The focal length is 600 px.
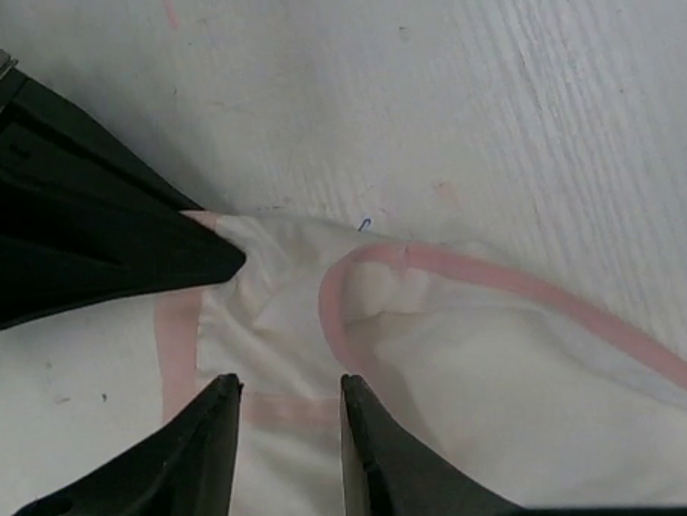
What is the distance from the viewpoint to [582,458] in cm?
19.8

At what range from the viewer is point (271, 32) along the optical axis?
0.205m

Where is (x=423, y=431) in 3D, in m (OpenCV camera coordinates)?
(0.028, 0.060, 0.207)

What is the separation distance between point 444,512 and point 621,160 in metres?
0.154

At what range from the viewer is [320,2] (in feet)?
0.660

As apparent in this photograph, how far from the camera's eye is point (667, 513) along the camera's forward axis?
0.034m

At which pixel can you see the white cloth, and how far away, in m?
[285, 342], 0.213 m

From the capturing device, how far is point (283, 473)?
8.54 inches

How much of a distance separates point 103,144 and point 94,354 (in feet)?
0.293

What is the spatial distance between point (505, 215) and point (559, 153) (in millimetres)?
25

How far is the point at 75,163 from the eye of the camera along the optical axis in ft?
0.542

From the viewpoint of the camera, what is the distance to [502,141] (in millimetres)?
195

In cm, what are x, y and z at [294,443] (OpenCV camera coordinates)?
(-1.8, 6.8, 21.5)

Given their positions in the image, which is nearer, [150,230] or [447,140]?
[150,230]

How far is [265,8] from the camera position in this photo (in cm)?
20.5

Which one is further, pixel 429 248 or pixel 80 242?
pixel 429 248

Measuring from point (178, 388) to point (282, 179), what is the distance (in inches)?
3.46

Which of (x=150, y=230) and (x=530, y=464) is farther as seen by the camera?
(x=530, y=464)
